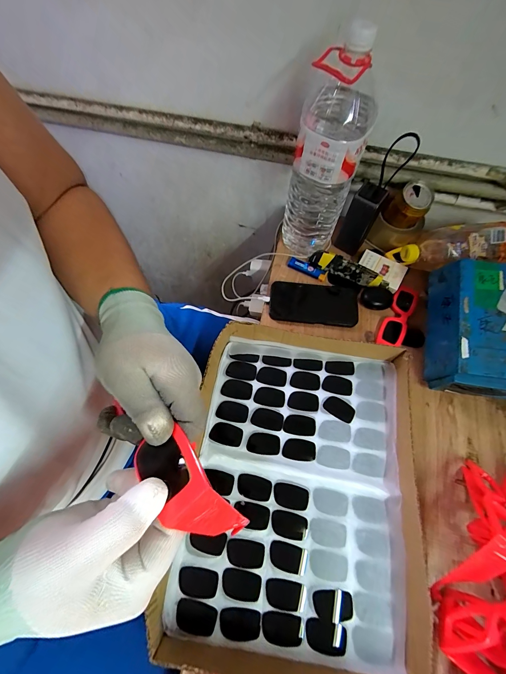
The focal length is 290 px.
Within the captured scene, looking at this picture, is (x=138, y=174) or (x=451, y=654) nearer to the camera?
(x=451, y=654)

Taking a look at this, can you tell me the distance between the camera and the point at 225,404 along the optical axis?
0.46m

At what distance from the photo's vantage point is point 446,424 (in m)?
0.47

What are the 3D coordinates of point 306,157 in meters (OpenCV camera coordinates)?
(0.079, -0.263, 0.418)

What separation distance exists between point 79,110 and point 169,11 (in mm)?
257

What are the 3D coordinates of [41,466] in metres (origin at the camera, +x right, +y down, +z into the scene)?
(-0.185, 0.113, 0.250)

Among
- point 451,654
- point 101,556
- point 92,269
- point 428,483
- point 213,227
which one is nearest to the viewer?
point 101,556

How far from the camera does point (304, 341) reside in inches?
18.38

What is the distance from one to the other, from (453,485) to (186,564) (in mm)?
402

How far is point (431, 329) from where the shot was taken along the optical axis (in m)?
0.50

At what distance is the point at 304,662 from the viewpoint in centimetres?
32.8

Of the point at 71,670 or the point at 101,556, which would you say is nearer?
the point at 101,556

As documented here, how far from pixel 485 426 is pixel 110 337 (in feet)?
1.88

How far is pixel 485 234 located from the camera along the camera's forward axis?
51.2cm

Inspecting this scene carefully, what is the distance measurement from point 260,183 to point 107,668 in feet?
2.74

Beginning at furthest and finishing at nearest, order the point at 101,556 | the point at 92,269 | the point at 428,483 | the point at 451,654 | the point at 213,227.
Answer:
the point at 213,227 > the point at 428,483 > the point at 451,654 > the point at 92,269 > the point at 101,556

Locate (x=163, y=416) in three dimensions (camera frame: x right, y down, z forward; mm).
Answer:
(-66, 59, 212)

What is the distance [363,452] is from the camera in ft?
1.43

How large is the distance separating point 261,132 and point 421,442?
1.967ft

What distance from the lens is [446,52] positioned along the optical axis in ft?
1.14

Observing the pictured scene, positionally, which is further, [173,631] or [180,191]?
[180,191]

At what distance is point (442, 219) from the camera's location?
63.1 centimetres

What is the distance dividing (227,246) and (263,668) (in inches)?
32.77
